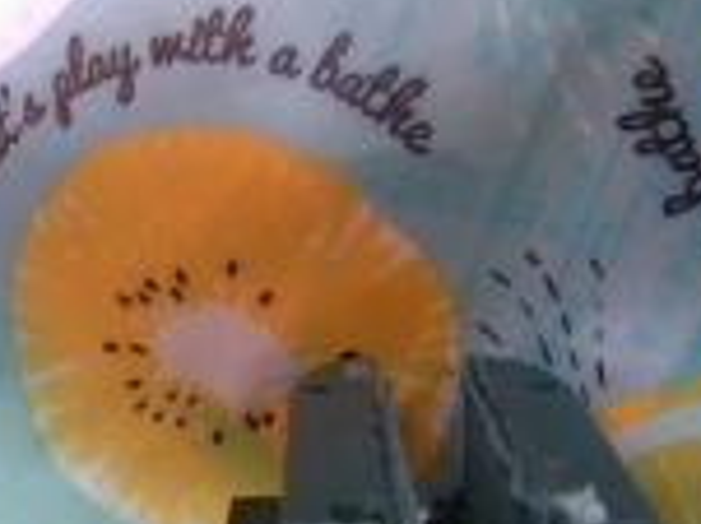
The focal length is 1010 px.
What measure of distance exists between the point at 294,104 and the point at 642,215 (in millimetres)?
38

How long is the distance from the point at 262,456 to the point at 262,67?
0.044m

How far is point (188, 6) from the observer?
11.2 centimetres

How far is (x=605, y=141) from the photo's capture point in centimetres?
10.4

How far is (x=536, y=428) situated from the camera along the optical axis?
9.0 cm

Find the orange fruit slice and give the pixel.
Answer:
(229,326)

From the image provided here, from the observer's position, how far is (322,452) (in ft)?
0.291

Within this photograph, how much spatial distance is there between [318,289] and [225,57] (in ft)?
0.089

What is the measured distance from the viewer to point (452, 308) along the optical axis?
11.2 cm

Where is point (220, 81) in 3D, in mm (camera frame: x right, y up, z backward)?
(-14, 19, -111)

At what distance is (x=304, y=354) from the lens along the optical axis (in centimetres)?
11.7

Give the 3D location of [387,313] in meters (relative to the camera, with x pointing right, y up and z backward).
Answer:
(0.004, -0.006, -0.114)

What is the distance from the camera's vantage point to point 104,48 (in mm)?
115

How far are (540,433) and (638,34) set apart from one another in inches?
1.63

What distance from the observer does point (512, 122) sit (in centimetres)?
10.6
